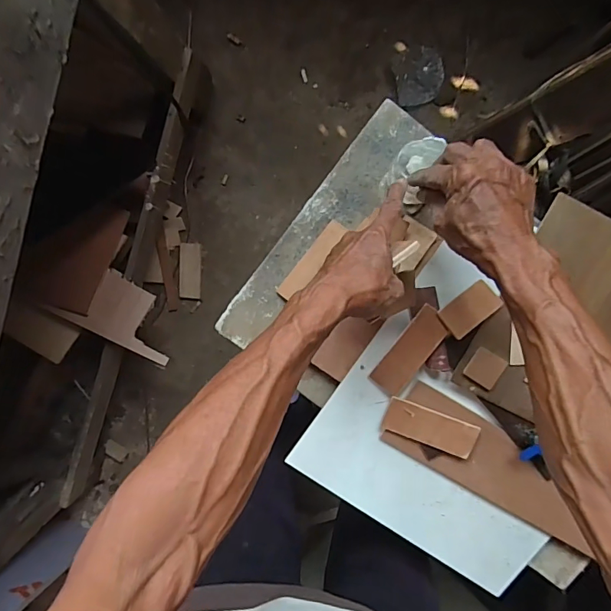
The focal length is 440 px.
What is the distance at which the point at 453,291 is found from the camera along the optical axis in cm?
50.4

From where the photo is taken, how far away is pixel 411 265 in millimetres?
524

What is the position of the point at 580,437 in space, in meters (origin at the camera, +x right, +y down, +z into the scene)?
(0.175, 0.084, 0.280)

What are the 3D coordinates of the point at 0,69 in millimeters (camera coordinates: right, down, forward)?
(-311, -240, 447)

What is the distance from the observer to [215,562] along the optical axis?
482 mm

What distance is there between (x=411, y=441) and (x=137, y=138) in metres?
0.896

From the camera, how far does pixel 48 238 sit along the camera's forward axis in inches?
36.15

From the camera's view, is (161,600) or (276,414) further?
(276,414)

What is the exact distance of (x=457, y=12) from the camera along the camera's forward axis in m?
0.996

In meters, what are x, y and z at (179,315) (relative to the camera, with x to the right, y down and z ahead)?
(-0.323, 0.026, 1.126)

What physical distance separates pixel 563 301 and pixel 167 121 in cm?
83.9

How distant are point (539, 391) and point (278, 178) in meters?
0.896

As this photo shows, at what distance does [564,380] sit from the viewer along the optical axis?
29.8 cm

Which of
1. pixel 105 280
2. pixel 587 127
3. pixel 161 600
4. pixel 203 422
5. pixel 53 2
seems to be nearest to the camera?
pixel 161 600

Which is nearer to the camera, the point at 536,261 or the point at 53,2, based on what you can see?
the point at 536,261

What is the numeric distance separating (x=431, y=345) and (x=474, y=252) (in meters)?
0.164

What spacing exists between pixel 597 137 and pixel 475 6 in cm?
40.3

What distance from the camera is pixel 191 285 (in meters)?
1.118

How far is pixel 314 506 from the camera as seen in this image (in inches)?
45.66

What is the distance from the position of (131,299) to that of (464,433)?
0.719 m

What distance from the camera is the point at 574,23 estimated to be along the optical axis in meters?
0.976

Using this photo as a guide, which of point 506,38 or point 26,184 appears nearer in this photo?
point 26,184

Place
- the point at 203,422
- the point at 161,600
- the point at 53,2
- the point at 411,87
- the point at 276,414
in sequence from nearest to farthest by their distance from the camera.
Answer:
1. the point at 161,600
2. the point at 203,422
3. the point at 276,414
4. the point at 53,2
5. the point at 411,87
